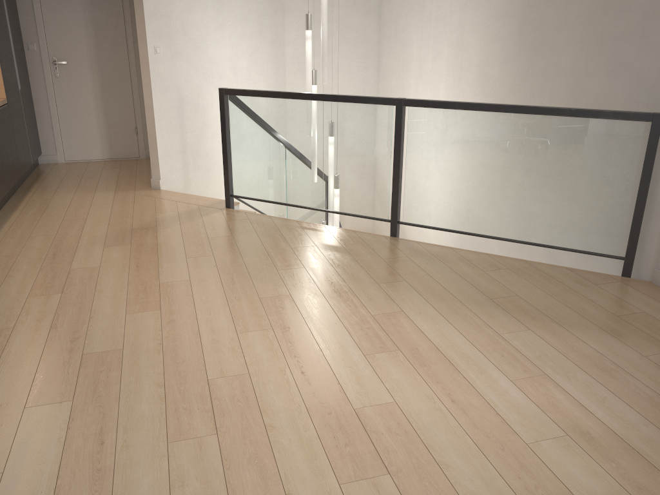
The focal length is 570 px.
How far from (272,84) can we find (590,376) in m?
5.33

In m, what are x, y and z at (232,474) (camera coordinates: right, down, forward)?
(-0.33, 0.77, 1.94)

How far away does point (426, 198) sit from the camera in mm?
4057

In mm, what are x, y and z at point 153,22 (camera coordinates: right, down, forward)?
(-1569, -1997, 5067)

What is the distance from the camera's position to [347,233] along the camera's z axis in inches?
170

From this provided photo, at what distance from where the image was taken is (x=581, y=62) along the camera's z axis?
3890 mm

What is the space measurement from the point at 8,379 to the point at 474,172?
2.93 meters

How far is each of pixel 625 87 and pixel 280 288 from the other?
2.47 m

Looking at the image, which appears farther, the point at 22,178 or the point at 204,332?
the point at 22,178

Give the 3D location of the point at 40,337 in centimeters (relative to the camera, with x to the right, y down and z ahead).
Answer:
(-143, 44, 281)

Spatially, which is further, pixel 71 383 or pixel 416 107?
pixel 416 107

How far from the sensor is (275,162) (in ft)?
15.0

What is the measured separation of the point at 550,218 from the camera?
3696mm

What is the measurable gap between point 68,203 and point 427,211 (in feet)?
10.4

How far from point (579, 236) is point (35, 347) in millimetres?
3181

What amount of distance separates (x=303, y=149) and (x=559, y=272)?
2.05 m

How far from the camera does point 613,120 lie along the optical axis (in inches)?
132

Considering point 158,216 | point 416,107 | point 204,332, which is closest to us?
point 204,332

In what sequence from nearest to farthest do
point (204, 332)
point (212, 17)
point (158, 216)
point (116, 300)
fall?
point (204, 332) → point (116, 300) → point (158, 216) → point (212, 17)

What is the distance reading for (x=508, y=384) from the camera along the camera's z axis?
2455 millimetres

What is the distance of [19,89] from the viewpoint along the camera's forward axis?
5731mm

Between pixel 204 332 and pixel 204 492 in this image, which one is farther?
pixel 204 332

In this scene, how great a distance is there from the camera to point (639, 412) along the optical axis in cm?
227
